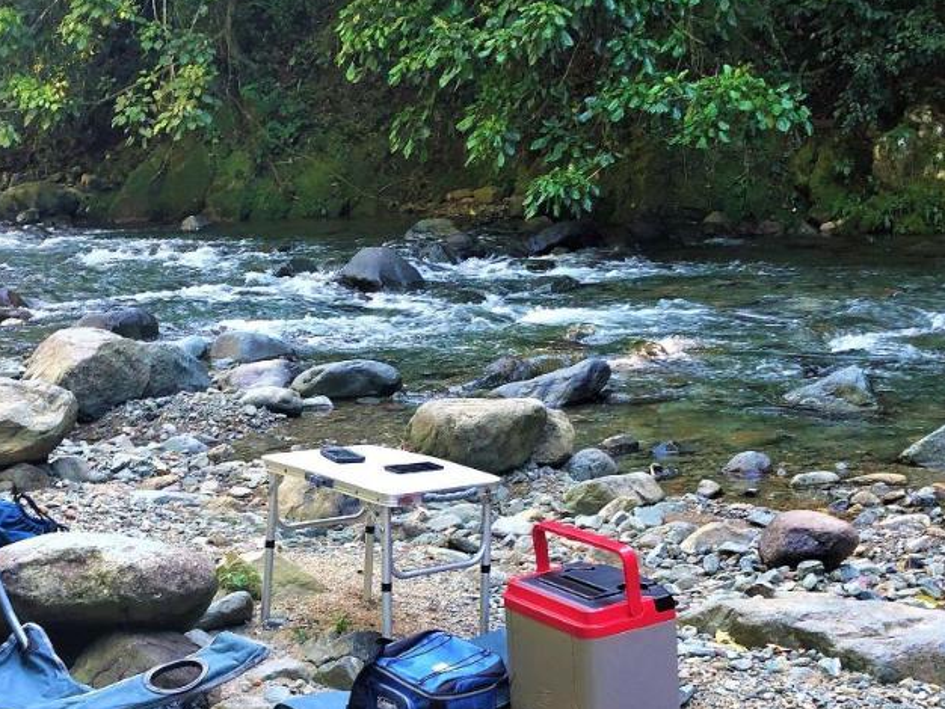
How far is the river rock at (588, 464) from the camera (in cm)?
736.9
